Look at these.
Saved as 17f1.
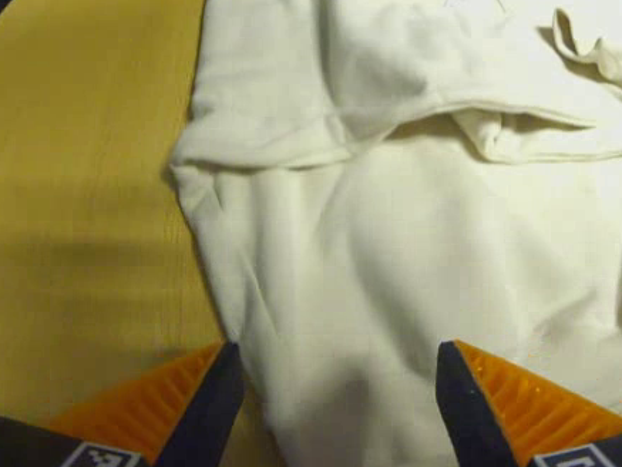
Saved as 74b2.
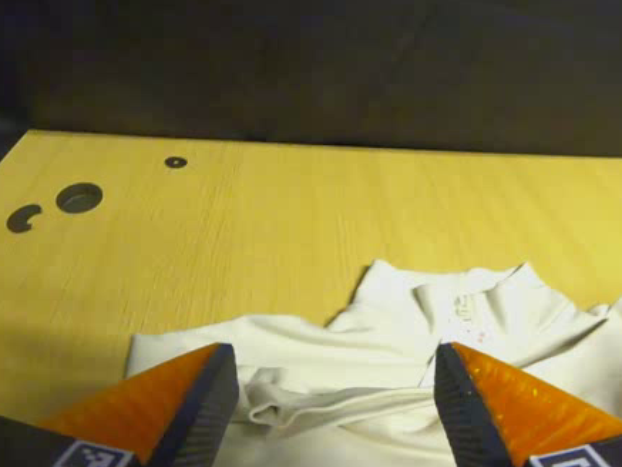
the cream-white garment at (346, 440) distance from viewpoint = 30.4 cm.
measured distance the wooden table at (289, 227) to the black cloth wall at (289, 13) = 23.8 cm.
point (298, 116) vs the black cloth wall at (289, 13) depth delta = 12.8 cm.
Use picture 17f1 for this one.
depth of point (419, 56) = 26.8 cm.
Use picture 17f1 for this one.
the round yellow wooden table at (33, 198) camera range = 25.3 cm.
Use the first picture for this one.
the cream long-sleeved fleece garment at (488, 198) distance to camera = 24.4 cm.
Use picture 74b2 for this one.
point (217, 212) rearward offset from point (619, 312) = 10.5 cm.
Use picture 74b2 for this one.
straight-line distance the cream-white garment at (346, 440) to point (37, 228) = 35.9 cm.
